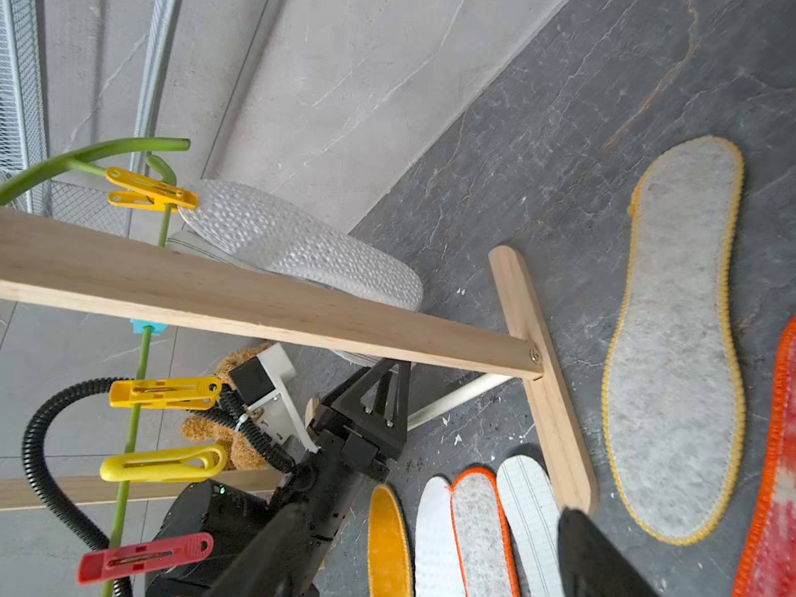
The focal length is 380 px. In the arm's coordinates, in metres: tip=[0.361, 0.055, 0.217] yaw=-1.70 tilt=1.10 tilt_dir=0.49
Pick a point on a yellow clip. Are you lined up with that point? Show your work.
Yellow clip: pixel (142, 467)
Where the gripper would land if it went straight down: (696, 491)
Offset right in the image ≈ -0.181 m
Offset up in the image ≈ 0.009 m
Image right, in the arm's axes = (cos(yaw), sin(yaw)) = (cos(-1.70), sin(-1.70)) = (-0.129, -0.992)
Image up, in the arm's axes = (-sin(yaw), cos(yaw)) = (0.992, -0.129)
Move = offset right * image right + offset up * image up = -0.181 * (-0.129, -0.992) + 0.009 * (0.992, -0.129) = (0.032, 0.178) m
New position = tip + move = (0.361, 0.055) + (0.032, 0.178) = (0.393, 0.233) m
Length of the move = sqrt(0.032^2 + 0.178^2) = 0.181 m
Lined up (within 0.02 m)? 0.181 >= 0.02, so no
